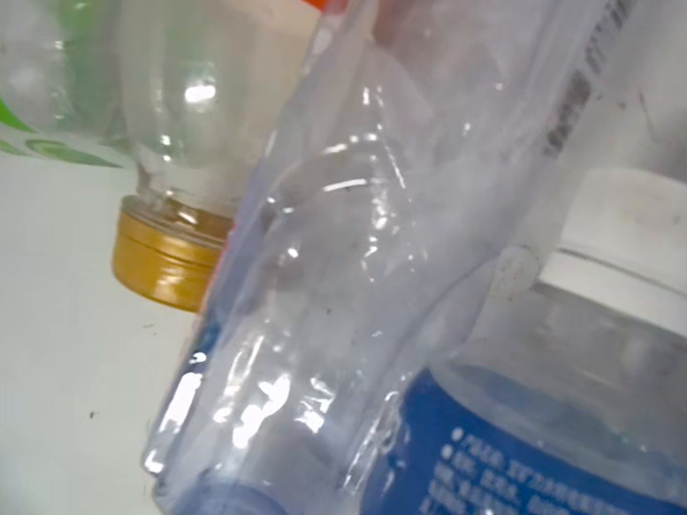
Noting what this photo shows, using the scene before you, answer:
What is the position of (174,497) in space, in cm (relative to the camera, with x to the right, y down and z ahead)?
(-3.5, 4.7, 12.6)

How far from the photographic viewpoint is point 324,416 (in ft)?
0.384

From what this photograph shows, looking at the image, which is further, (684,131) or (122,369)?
(122,369)

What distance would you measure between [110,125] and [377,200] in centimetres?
8.8

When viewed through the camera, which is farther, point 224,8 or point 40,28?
point 40,28

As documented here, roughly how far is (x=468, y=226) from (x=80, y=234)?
180 mm

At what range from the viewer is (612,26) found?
0.121 m

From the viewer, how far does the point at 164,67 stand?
0.507ft

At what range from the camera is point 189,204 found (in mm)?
163

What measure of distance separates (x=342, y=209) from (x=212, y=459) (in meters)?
0.054

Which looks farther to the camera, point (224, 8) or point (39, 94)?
point (39, 94)

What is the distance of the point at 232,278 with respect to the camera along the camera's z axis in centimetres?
12.8

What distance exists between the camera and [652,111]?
131mm

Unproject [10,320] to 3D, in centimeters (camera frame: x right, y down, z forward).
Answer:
(-13.5, 2.7, 27.0)

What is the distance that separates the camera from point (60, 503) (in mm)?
240

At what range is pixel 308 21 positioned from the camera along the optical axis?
142 mm

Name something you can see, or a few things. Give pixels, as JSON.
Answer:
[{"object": "crushed clear bottle", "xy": [378, 196]}]

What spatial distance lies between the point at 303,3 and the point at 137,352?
0.133 meters
